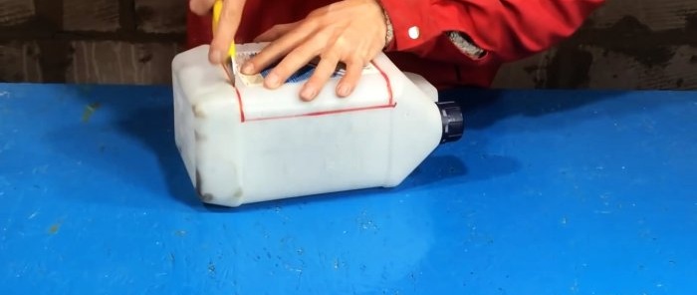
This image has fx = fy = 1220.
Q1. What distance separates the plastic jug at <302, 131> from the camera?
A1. roughly 126 cm

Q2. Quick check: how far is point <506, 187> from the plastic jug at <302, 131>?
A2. roughly 25 cm

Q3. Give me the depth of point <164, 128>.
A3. roughly 147 cm

